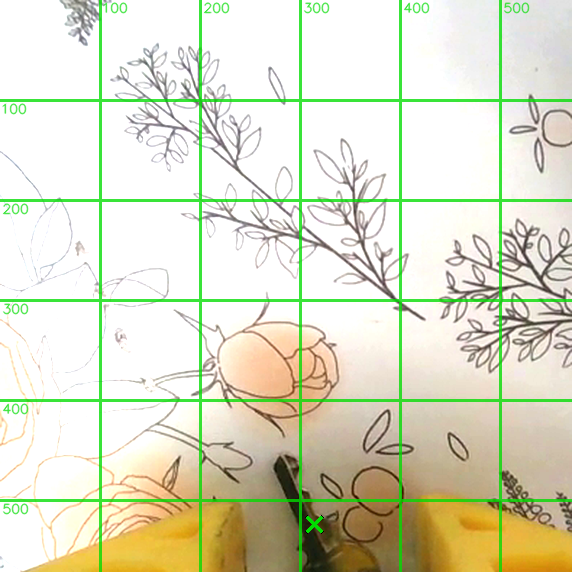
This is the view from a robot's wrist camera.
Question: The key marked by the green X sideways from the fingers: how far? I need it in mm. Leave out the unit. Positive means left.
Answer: 2

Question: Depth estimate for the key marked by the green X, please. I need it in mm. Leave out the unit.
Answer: 92

